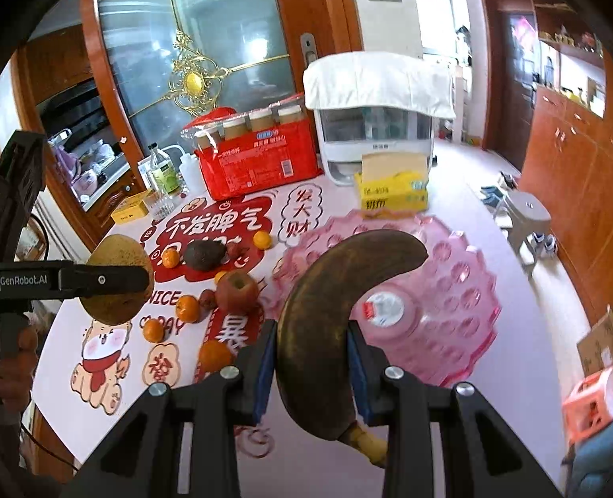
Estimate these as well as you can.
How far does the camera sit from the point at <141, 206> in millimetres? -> 658 mm
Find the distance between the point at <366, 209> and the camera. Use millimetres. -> 439 mm
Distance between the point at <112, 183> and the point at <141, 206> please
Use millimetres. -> 1093 mm
